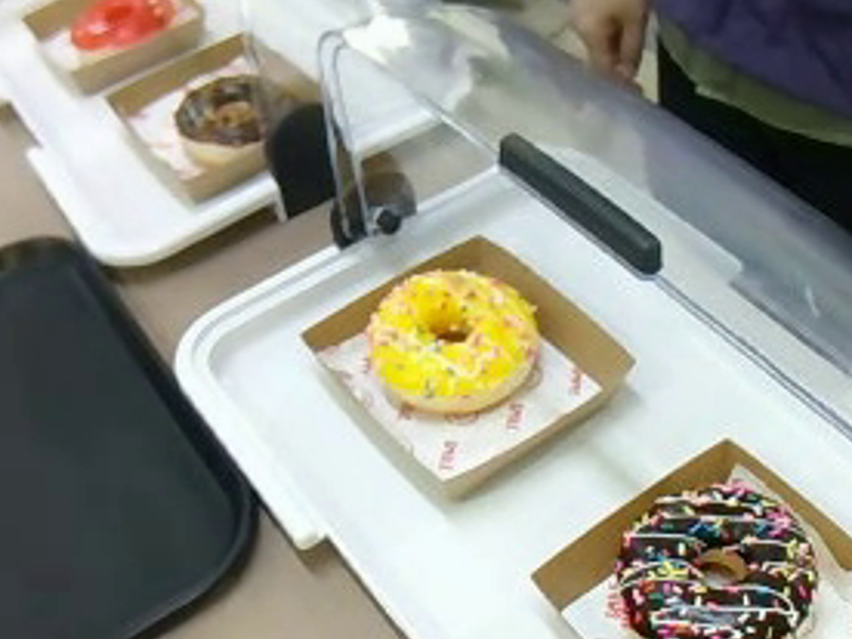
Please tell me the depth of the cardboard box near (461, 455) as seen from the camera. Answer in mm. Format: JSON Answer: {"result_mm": 585}
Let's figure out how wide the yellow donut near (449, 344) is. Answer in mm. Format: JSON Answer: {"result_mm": 92}
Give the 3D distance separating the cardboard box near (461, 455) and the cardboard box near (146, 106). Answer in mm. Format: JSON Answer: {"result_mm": 444}
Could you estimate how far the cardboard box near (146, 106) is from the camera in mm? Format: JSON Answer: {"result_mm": 831}
